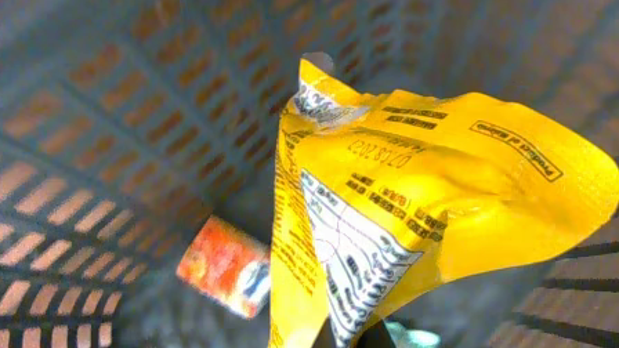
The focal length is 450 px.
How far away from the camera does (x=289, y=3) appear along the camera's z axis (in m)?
0.288

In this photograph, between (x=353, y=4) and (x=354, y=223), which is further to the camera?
(x=353, y=4)

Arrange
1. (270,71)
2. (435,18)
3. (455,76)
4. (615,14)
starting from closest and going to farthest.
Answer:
(615,14) → (270,71) → (435,18) → (455,76)

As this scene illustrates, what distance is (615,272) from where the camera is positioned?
0.781 feet

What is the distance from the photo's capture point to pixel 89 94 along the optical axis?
0.239 m

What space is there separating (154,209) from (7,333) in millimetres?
113

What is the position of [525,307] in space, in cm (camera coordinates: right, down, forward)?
(16.2, 10.0, 31.9)

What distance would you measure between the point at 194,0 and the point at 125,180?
4.91 inches

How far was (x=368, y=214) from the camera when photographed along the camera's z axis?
74 millimetres

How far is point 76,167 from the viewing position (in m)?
0.266

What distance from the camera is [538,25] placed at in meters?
0.270

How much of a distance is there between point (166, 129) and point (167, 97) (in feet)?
0.082

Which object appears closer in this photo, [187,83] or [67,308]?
[187,83]

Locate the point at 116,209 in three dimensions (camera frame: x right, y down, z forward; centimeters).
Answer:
(-12.7, 2.4, 31.3)

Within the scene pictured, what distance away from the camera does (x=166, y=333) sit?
38.7cm

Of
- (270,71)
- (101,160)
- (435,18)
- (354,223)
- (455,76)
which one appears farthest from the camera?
(455,76)

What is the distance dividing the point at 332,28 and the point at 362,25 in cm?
3.4

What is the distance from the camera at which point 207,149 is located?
33.6 cm

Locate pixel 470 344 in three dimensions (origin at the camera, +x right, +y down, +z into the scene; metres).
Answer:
(0.128, 0.136, 0.343)

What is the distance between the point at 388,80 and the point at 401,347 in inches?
9.36

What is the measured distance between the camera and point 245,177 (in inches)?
15.68

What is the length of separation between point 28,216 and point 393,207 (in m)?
0.259

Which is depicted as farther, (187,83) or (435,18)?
(435,18)
